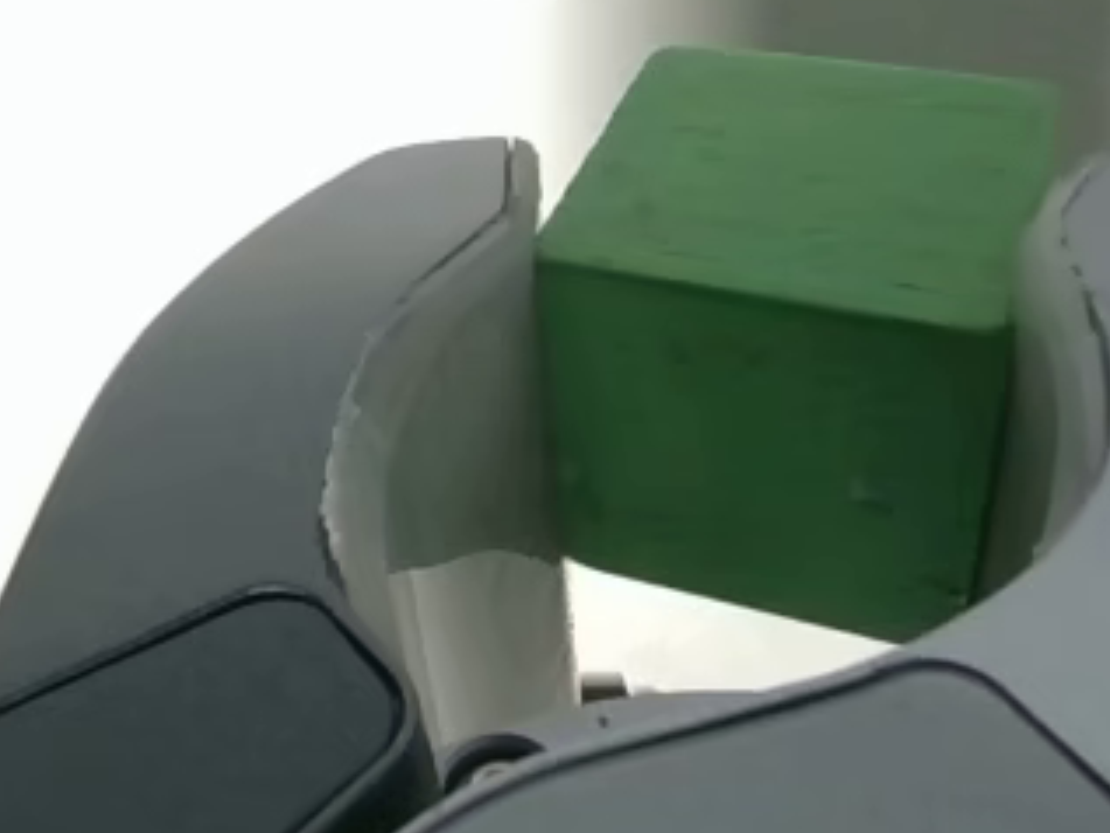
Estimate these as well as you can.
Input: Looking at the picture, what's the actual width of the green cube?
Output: Roughly 3.7 centimetres
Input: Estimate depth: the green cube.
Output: Roughly 10.9 centimetres
